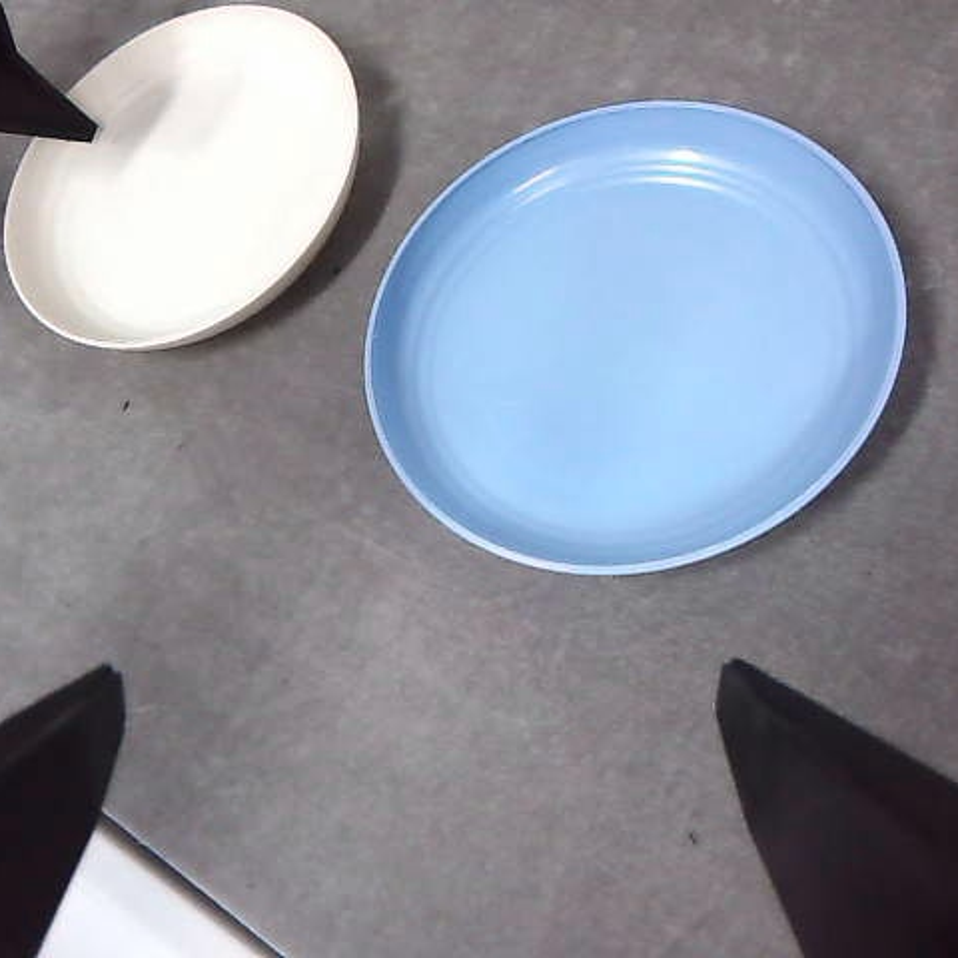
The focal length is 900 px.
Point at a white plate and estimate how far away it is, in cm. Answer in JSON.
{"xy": [176, 170], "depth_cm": 47.3}
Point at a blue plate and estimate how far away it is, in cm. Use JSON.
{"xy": [637, 330], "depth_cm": 35.9}
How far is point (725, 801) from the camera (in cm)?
29.4
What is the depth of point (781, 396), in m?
0.329
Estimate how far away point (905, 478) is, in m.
0.311
